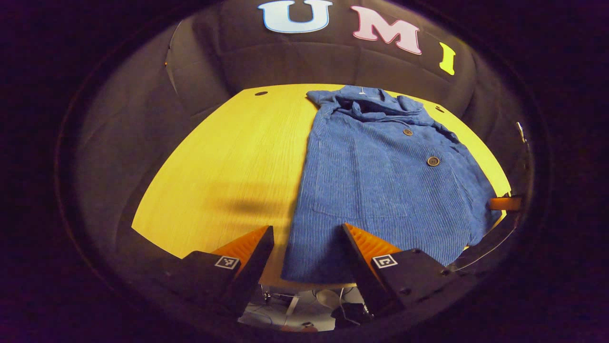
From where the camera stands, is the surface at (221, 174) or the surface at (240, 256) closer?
The surface at (240, 256).
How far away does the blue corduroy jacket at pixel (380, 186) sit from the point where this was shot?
19.0 centimetres.
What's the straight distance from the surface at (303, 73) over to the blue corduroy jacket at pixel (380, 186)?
68.7 centimetres.
